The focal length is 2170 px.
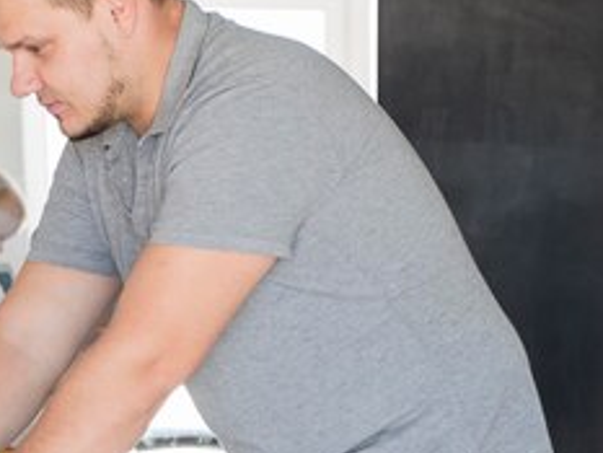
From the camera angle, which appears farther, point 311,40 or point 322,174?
point 311,40

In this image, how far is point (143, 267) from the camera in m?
2.21

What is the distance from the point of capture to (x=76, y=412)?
219 cm

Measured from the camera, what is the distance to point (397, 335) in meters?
2.36

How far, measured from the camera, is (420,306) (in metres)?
2.37

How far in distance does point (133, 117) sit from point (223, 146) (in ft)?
0.61

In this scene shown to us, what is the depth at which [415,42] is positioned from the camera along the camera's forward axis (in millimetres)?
3841

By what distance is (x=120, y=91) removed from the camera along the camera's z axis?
7.76 ft

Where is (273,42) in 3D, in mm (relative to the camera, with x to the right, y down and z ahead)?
(-31, -201, 2405)

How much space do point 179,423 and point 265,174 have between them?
1716 mm

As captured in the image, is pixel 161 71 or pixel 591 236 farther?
pixel 591 236

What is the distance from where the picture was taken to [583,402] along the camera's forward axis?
3.82 meters

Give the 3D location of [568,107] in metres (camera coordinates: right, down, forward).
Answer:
(0.47, -0.21, 3.84)

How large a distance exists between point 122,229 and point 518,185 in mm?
1419

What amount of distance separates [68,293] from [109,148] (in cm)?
22

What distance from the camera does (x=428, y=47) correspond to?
384 cm

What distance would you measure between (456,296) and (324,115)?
0.26m

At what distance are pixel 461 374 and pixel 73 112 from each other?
1.66ft

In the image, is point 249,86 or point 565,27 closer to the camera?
point 249,86

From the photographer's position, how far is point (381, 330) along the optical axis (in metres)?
2.35

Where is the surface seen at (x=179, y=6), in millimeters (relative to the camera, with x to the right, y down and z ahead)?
(-133, -242, 2434)
